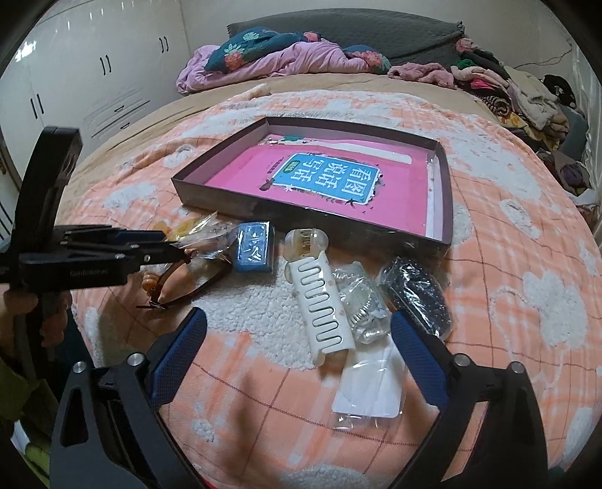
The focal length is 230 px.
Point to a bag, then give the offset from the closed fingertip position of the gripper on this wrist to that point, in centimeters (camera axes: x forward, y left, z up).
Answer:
[203,231], offset (6.2, 8.5, 5.0)

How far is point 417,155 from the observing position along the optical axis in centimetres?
29.8

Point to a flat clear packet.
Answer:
(371, 388)

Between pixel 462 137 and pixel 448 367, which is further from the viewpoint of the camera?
pixel 462 137

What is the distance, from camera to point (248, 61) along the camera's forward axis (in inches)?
43.94

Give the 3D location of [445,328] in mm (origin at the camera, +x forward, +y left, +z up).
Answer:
(125, -97, -54)

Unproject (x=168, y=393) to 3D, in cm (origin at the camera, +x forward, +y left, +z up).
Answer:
(6.4, 4.9, -5.5)

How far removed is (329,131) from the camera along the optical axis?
1.136ft

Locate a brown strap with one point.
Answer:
(184, 286)

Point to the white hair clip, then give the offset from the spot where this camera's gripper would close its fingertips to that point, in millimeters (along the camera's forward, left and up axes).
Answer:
[320,305], offset (12, -12, 0)

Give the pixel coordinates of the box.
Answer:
(446,196)

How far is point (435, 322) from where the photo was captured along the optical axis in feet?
0.421

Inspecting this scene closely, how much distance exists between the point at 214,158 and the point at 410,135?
0.962 feet

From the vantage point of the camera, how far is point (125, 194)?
325mm

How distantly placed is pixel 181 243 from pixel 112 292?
0.420 ft

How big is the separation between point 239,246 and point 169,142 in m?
0.379

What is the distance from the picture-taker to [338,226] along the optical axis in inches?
7.12

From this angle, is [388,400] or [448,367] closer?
[448,367]

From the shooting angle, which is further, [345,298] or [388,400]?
[345,298]

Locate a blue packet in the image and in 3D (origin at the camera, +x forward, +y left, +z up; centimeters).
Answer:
(254, 246), at (18.9, 3.7, 0.0)

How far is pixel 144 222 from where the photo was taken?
0.257 meters

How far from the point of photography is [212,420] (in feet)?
0.402

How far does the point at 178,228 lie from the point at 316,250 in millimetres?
153
